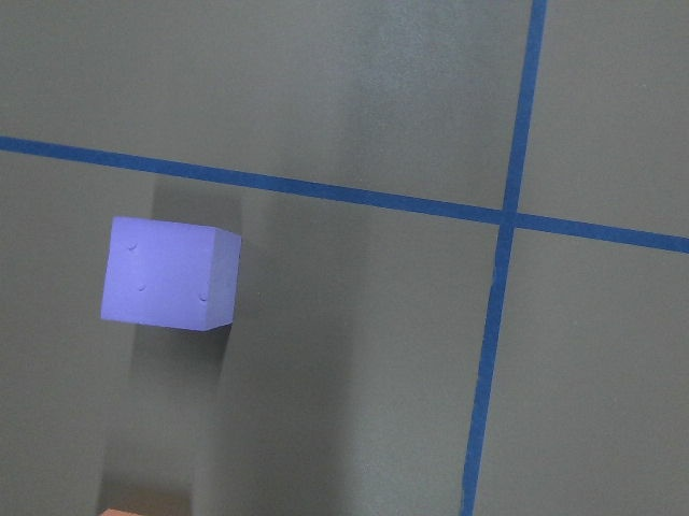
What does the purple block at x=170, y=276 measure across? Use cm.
about 7.9 centimetres
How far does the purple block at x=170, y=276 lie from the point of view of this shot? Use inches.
about 11.2 inches
